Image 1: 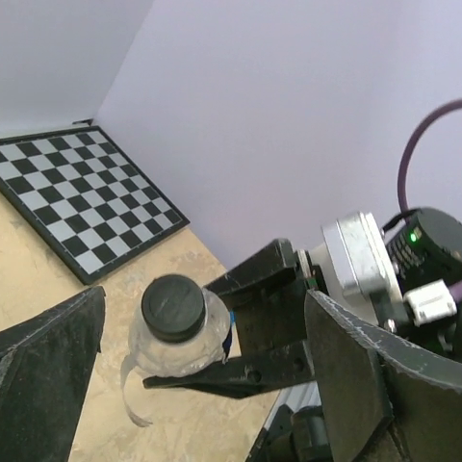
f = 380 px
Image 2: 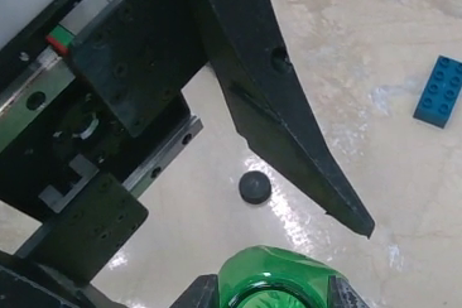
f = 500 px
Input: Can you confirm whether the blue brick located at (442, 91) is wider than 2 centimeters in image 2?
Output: Yes
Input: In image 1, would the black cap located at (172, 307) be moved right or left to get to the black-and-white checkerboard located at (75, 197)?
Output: left
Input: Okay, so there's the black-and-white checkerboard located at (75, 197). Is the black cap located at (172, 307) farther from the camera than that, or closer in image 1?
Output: closer
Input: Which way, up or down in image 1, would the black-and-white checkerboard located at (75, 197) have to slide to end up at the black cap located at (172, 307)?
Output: down
